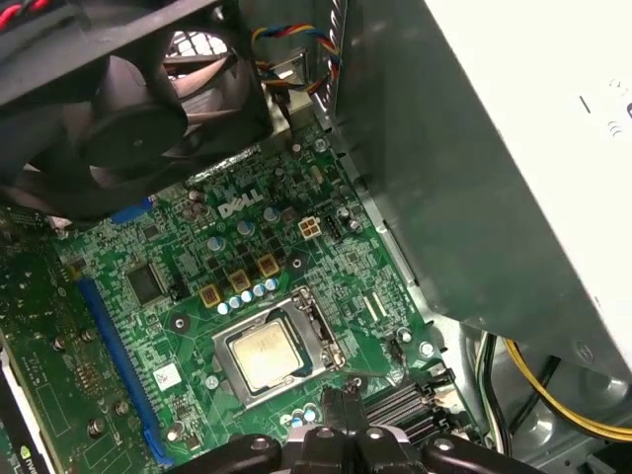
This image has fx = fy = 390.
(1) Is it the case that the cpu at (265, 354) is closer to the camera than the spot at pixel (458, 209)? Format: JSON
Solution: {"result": false}
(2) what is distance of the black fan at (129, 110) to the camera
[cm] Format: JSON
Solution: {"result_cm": 11.6}
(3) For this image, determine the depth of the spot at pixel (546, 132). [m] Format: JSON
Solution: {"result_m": 0.087}
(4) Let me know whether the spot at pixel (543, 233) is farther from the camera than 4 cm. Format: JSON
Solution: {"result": true}
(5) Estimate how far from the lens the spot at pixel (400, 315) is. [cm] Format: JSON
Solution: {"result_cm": 22.5}
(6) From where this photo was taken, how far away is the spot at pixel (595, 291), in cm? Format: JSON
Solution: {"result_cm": 8.5}
